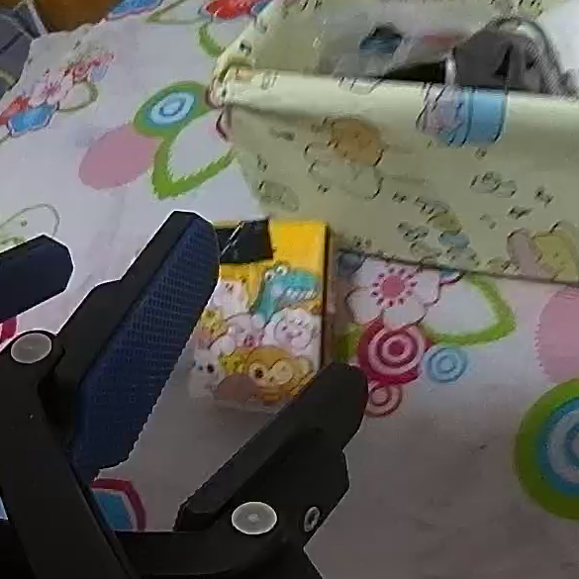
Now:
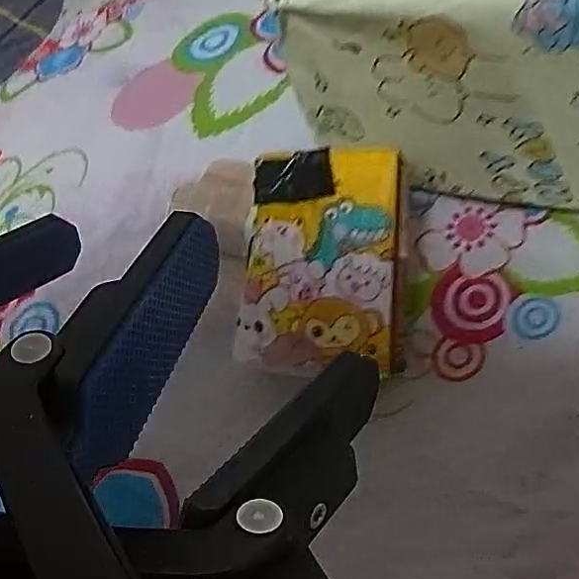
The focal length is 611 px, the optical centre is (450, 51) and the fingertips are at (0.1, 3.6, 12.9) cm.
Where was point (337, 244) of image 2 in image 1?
[275, 301]
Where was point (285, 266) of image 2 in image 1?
[232, 318]
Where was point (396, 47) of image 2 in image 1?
[322, 137]
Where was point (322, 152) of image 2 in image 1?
[262, 222]
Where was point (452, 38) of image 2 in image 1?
[367, 133]
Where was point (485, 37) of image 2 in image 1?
[394, 133]
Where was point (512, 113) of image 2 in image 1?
[422, 193]
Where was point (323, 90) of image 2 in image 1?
[263, 168]
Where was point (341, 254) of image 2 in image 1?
[277, 309]
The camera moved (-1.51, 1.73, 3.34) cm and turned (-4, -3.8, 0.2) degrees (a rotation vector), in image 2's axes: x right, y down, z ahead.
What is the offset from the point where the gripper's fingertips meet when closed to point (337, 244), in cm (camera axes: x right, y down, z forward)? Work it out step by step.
In image 1: (275, 301)
Lens distortion: too large to triangulate
Estimated depth ≈ 17.7 cm
Right of the camera ≈ -3.4 cm
Down from the camera ≈ 5.9 cm
Offset = (right, down, depth) - fingertips = (-3.4, 5.9, 17.7) - (0.1, 3.6, 12.9) = (-3.5, 2.3, 4.8) cm
Between the fingers? no
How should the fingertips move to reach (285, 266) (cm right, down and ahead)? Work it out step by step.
In image 1: (232, 318)
Lens distortion: too large to triangulate
Estimated depth ≈ 17.9 cm
Right of the camera ≈ -5.2 cm
Down from the camera ≈ 6.8 cm
Offset = (right, down, depth) - fingertips = (-5.2, 6.8, 17.9) - (0.1, 3.6, 12.9) = (-5.3, 3.2, 5.0) cm
Between the fingers? no
